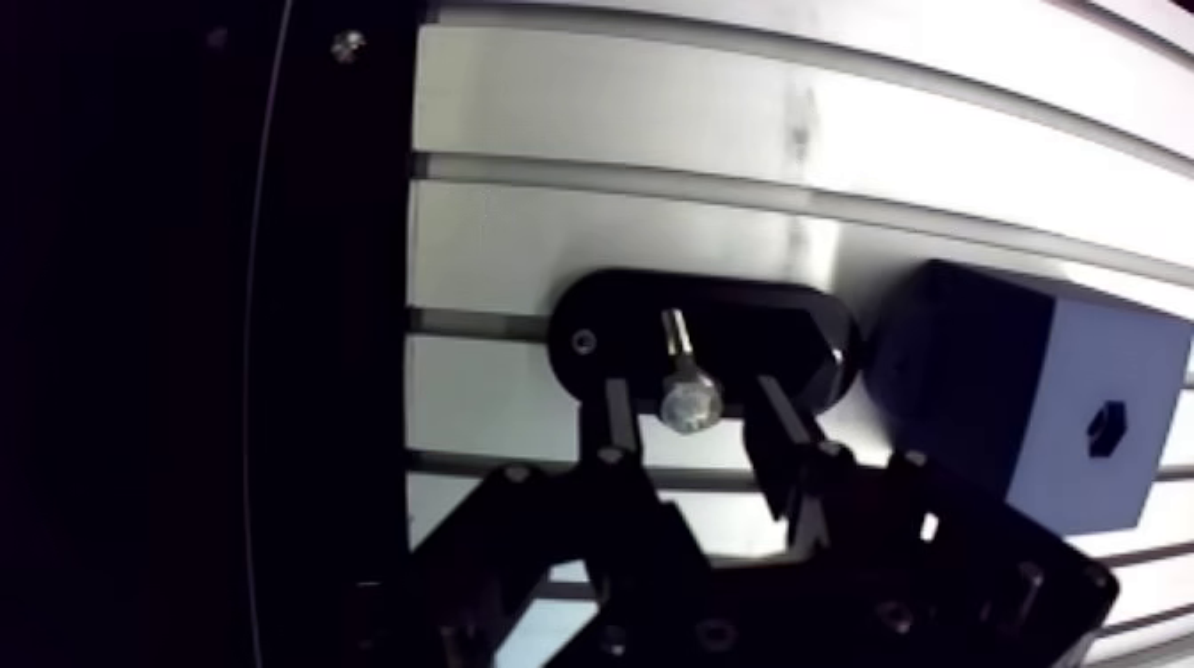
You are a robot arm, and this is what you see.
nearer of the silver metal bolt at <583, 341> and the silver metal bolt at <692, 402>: the silver metal bolt at <692, 402>
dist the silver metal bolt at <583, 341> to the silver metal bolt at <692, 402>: 5.0 cm
